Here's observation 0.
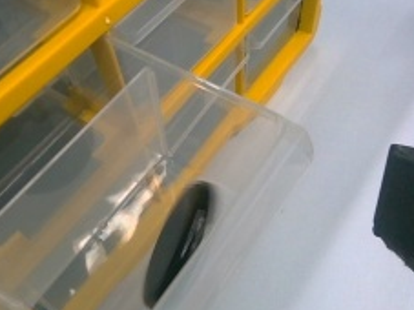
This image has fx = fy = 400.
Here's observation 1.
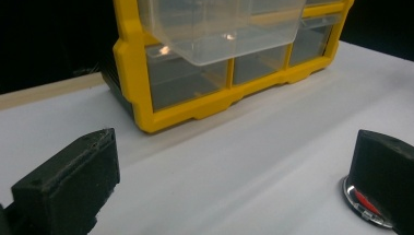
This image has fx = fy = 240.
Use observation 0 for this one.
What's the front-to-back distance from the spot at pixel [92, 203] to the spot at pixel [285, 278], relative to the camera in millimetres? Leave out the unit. 126
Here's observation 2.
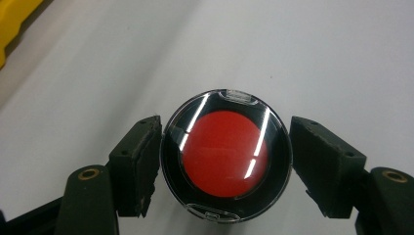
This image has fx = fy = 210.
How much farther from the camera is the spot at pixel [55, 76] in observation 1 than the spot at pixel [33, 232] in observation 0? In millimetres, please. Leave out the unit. 1074
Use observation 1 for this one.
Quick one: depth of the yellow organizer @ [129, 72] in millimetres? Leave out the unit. 228
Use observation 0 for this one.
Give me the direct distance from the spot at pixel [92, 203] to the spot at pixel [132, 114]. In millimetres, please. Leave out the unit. 50
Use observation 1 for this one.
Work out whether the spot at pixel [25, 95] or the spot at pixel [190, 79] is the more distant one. spot at pixel [25, 95]
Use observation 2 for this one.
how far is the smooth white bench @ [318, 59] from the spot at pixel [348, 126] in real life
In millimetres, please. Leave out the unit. 59
